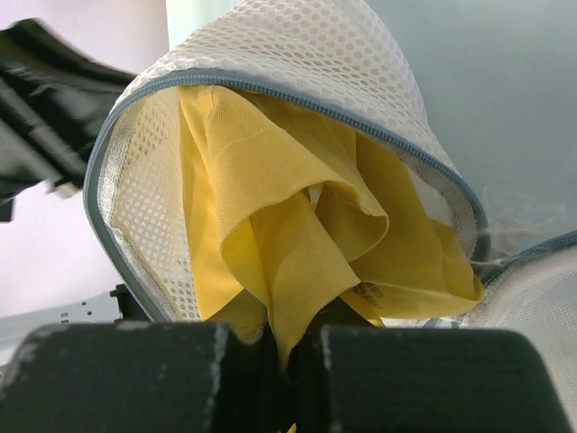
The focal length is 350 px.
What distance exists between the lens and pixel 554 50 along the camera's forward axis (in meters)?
0.11

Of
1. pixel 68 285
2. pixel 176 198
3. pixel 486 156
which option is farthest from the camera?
pixel 68 285

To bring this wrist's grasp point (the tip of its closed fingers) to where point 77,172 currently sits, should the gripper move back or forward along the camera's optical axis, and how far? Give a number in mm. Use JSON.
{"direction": "forward", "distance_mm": 77}

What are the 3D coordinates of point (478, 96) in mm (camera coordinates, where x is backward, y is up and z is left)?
(-131, 44, -72)

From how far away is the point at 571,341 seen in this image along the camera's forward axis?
0.11m

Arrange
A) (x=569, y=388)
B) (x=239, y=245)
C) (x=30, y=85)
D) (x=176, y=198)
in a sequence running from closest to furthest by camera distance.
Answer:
1. (x=239, y=245)
2. (x=569, y=388)
3. (x=176, y=198)
4. (x=30, y=85)

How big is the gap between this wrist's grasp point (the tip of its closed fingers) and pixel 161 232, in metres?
0.06

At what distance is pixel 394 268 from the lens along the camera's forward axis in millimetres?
129

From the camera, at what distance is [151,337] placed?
0.108 ft

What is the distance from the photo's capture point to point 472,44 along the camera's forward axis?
13.0 cm

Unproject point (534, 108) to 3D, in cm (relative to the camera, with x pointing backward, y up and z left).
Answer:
(-11.6, 3.5, -8.3)

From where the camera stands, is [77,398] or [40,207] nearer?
[77,398]

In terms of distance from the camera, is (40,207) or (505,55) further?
(40,207)

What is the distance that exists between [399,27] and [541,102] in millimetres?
74

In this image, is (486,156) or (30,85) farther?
(30,85)

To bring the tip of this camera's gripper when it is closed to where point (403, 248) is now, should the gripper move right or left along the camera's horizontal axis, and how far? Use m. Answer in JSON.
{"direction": "right", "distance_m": 0.045}

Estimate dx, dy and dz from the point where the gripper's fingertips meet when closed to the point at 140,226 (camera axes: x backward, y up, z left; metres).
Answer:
(-0.015, 0.011, 0.068)

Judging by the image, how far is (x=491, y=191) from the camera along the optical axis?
133 millimetres

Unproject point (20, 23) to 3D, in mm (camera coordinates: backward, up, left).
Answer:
(-219, 118, 165)

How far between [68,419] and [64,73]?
0.24m

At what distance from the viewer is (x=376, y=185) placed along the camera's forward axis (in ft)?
0.45

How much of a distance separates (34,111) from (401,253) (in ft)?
0.72

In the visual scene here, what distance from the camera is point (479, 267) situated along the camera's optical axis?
0.14 meters

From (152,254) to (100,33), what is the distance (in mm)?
620

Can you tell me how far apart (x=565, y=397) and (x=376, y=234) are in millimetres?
81

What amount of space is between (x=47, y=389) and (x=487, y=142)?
0.478 ft

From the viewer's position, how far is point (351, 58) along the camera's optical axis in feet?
0.40
